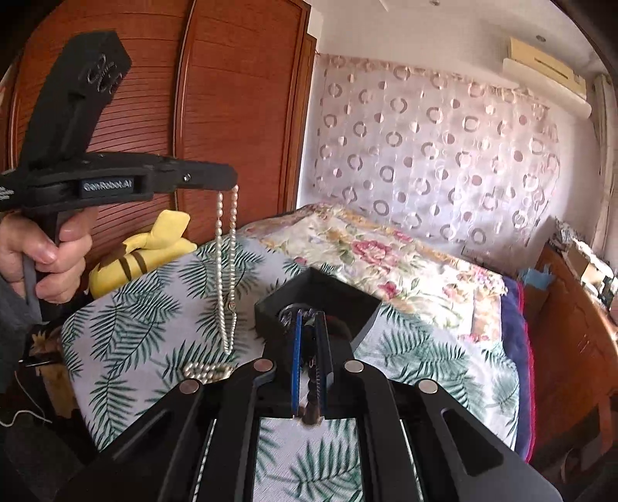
| camera depth of the leaf-print cover at (139, 324) | 11.5 inches |
| the black jewelry box at (321, 297) camera range | 14.8 inches |
| extra camera distance the wooden wardrobe at (232, 108) compared to the yellow plush toy at (143, 255) | 11.4 inches |
| the floral quilt at (379, 251) z-depth | 47.2 inches |
| point (347, 451) z-depth | 7.4 inches |
| far object point (382, 136) vs point (255, 264) | point (382, 136) |
